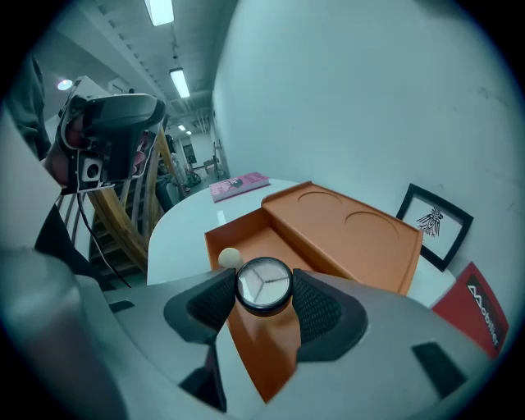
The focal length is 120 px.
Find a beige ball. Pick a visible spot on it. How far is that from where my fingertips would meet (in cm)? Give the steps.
Where the fingertips would meet: pixel (253, 267), depth ≈ 10.7 cm
Beige ball: pixel (230, 257), depth ≈ 16.5 cm
Forward = object depth − fingertip depth = 16.5 − 10.7 = 5.8 cm
Right of the fingertips ≈ -3.7 cm
Down from the fingertips ≈ 1.6 cm
Distance = √(forward² + right² + down²) = √(5.8² + (-3.7)² + 1.6²) = 7.1 cm
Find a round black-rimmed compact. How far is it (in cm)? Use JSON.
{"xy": [263, 286], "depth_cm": 8.8}
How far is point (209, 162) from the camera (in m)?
3.719
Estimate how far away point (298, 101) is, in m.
0.369
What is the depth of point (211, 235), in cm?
21.7
